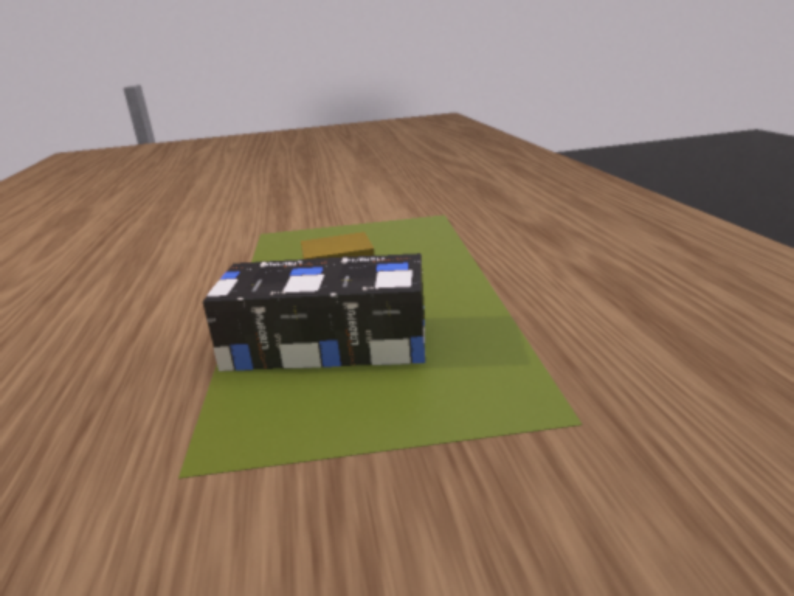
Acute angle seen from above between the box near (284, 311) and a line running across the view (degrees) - 2 deg
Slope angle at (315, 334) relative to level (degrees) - 90 deg
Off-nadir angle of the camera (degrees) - 65 deg
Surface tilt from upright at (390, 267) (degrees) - 90 deg
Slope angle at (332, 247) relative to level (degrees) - 2 deg
